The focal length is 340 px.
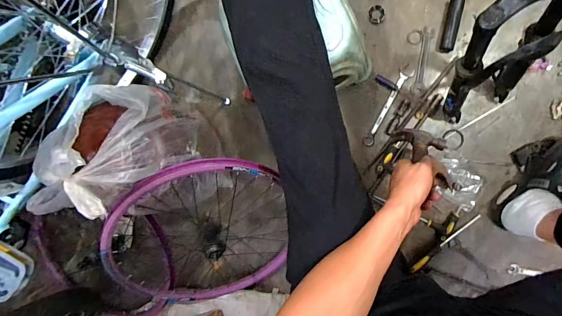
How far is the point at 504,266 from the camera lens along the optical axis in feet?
2.563

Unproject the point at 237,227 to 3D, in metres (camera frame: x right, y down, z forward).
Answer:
(-0.104, 0.171, 0.848)

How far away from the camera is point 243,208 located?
0.849 metres

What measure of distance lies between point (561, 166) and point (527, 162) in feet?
0.276

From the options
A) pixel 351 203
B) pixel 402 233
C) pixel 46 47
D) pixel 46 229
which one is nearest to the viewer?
pixel 402 233

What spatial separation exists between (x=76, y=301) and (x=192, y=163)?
57.0 centimetres

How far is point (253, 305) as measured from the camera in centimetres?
86.4

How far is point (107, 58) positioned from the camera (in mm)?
619

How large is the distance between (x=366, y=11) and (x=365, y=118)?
0.848ft

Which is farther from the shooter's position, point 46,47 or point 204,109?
point 204,109

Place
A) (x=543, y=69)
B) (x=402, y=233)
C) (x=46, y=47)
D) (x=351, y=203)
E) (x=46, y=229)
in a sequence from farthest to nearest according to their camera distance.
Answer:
(x=46, y=229) → (x=543, y=69) → (x=46, y=47) → (x=351, y=203) → (x=402, y=233)

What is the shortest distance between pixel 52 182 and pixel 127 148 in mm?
115

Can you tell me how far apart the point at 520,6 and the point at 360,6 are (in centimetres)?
43.5

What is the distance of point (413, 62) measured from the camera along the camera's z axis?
2.579 ft

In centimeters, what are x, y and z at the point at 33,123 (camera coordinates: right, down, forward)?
(-49.8, -6.9, 74.6)

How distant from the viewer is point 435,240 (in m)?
0.799

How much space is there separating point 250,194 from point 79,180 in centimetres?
37.9

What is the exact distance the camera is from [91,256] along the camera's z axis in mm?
841

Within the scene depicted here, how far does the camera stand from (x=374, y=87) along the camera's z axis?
0.806 meters

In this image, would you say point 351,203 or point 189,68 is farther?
point 189,68

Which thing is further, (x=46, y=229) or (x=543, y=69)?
(x=46, y=229)

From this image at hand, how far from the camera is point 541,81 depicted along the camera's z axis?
739 mm

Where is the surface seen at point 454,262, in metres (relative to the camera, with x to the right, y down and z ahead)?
(0.426, 0.258, 0.800)
